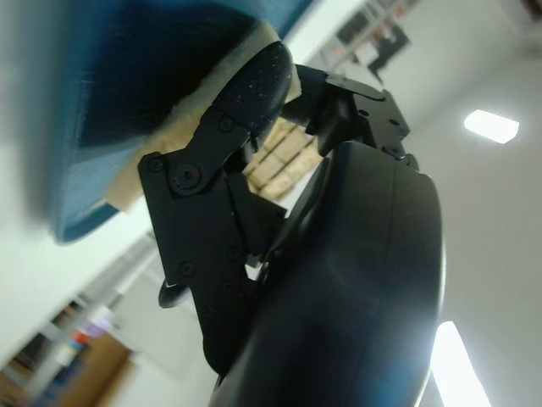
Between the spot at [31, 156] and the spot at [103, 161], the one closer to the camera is the spot at [31, 156].
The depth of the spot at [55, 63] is 77 millimetres.
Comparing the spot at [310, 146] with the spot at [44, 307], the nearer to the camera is the spot at [44, 307].
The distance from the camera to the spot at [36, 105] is 84 millimetres.
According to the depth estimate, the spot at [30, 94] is 78 millimetres from the camera.
